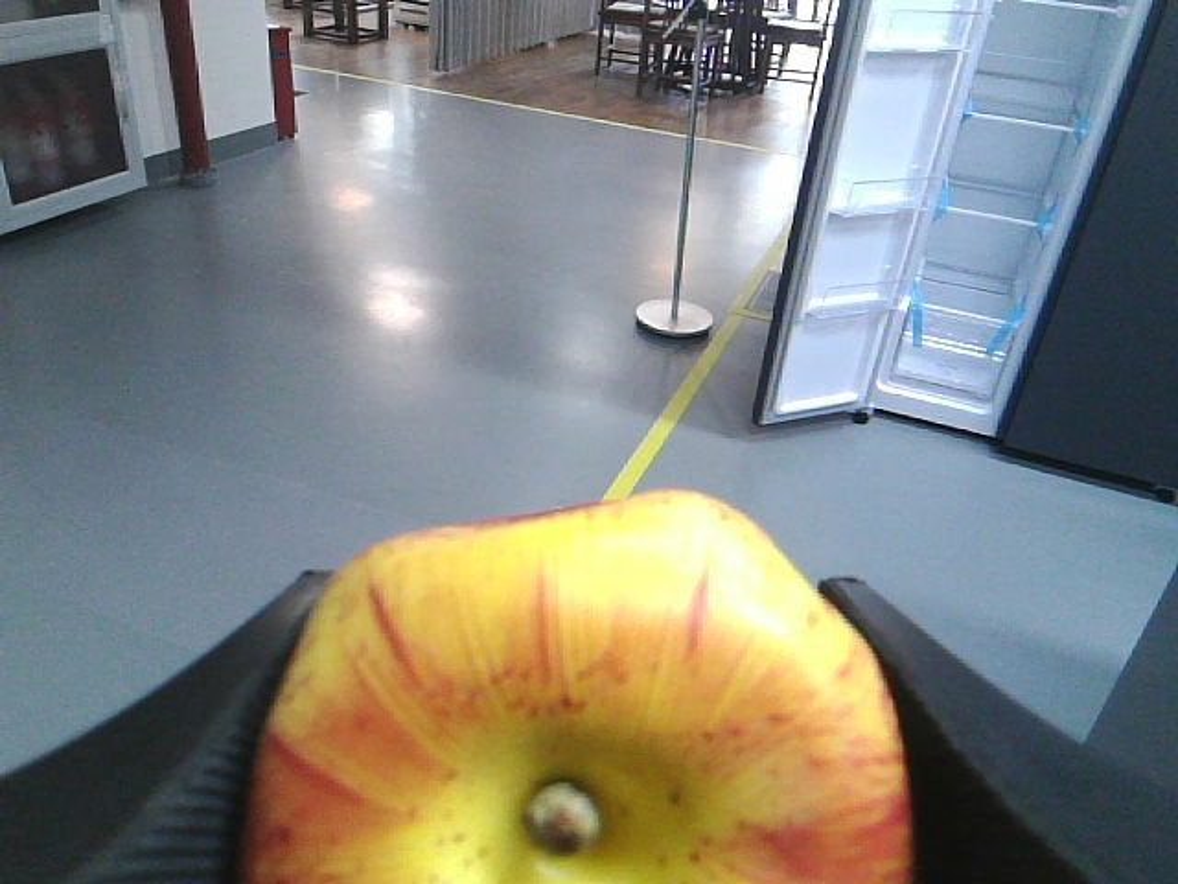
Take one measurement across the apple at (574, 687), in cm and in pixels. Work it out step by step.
Actual size ≈ 5.9 cm
Edges: (280, 687), (886, 687)
Apparent size = 886 - 280 = 606 px
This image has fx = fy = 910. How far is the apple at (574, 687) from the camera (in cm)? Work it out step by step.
Depth = focal length × actual size / apparent size = 910 × 5.9 / 606 = 8.9 cm
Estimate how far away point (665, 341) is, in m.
3.060
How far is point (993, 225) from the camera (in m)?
2.775
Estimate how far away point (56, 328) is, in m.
2.834
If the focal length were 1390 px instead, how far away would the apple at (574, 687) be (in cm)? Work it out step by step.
Depth = focal length × actual size / apparent size = 1390 × 5.9 / 606 = 13.5 cm
